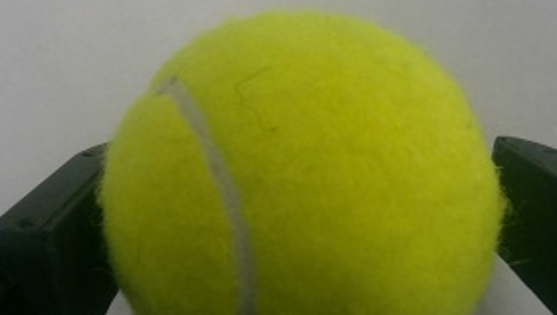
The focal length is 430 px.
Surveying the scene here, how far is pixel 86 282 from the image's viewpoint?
7.4 cm

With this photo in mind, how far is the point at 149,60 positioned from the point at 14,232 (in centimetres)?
7.0

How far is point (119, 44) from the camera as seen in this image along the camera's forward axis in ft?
0.402

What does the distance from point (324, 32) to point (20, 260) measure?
0.057m

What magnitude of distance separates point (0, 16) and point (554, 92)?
15.7cm

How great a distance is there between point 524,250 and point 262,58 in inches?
2.60

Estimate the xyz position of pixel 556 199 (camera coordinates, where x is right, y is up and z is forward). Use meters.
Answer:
(0.049, -0.007, 0.076)

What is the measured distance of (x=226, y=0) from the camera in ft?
0.406

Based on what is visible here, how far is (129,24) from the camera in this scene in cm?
12.3

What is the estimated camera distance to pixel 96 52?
0.122 meters

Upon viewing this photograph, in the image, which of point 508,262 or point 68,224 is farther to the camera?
point 508,262

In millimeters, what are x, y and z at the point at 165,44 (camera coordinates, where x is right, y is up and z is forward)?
(-32, 32, 122)

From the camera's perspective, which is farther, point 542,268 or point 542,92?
point 542,92

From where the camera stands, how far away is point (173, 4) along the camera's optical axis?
124 millimetres

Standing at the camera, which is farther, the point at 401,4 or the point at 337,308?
the point at 401,4

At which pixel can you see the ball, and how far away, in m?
(300,209), 0.052 m

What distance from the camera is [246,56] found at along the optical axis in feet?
0.196

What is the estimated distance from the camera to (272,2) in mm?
123
